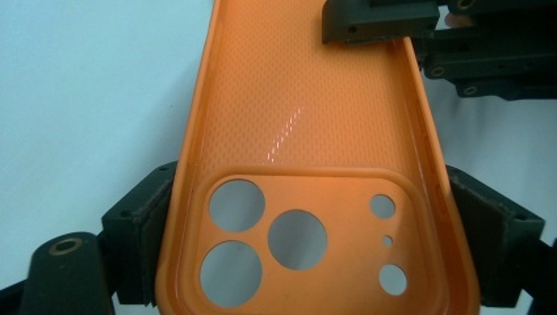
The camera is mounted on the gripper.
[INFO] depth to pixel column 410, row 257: 79 mm
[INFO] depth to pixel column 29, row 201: 164 mm
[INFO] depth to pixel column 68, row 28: 213 mm
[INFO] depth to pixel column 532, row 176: 190 mm
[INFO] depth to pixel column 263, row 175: 86 mm
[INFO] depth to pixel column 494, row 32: 122 mm
